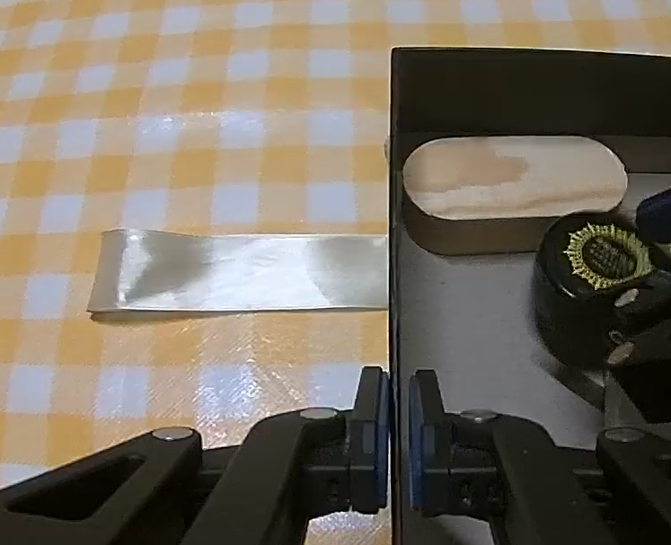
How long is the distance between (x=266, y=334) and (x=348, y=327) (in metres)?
0.030

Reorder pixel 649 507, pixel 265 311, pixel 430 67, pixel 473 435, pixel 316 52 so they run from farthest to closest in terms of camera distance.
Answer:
pixel 316 52 > pixel 265 311 > pixel 430 67 > pixel 473 435 > pixel 649 507

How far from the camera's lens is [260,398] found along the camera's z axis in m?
0.231

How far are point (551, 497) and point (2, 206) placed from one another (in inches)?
10.60

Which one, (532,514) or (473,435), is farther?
(473,435)

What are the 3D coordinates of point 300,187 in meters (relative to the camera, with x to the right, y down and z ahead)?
(-0.014, -0.034, 0.271)

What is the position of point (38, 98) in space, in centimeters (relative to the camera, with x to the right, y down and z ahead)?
(-14.9, -8.3, 30.2)

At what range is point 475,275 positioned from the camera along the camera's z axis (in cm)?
24.7

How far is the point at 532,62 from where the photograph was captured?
0.218 m

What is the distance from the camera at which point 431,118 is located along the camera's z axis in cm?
24.5

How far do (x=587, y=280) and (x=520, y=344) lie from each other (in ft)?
0.136

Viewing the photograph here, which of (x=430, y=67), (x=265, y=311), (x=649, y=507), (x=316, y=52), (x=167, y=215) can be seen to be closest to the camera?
(x=649, y=507)

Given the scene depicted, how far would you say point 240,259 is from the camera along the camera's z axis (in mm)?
254

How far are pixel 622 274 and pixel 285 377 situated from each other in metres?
0.119

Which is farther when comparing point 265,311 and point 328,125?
point 328,125

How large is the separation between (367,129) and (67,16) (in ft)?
0.612

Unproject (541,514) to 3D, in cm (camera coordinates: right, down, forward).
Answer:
(2.4, 2.9, 7.3)

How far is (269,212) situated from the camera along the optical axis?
0.873 ft

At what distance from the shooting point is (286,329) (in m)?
0.242

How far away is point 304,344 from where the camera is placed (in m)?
0.239

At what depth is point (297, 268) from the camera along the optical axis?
25.2cm

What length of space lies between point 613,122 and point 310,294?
13.4 cm

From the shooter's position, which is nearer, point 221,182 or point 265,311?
point 265,311
